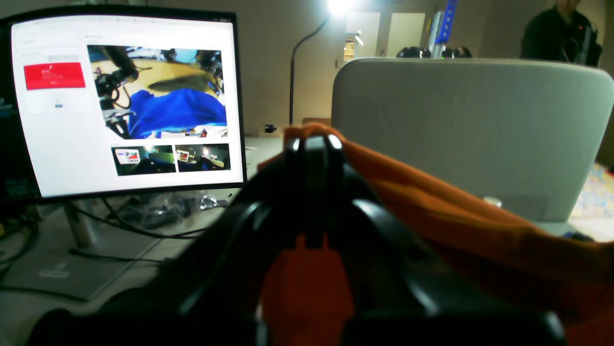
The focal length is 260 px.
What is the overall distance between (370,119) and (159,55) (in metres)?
0.469

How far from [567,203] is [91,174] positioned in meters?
1.187

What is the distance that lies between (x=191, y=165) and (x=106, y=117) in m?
0.177

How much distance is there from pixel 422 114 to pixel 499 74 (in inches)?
7.25

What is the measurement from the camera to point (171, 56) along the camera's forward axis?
1.600 feet

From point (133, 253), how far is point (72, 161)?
263 millimetres

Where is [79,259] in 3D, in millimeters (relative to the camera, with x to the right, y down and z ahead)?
(-571, 204, 630)

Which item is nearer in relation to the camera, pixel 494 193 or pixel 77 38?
pixel 77 38

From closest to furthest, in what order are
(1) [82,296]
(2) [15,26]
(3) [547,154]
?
(2) [15,26] → (1) [82,296] → (3) [547,154]

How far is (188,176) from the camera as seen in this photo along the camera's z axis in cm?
56.8

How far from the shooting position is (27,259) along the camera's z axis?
0.629 metres

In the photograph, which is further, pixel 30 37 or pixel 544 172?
pixel 544 172

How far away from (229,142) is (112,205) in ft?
1.682

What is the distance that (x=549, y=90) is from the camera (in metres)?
0.601

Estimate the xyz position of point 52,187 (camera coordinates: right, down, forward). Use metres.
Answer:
(-0.540, 0.024, 0.532)

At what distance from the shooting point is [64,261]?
62.4cm

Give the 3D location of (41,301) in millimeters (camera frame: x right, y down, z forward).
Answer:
(-554, 257, 521)

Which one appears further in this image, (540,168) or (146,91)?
(540,168)

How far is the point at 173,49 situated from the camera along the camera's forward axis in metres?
0.485

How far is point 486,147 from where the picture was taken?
663 mm

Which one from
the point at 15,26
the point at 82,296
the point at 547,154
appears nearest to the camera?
the point at 15,26

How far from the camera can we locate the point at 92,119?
1.648 ft

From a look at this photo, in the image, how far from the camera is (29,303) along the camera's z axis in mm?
517
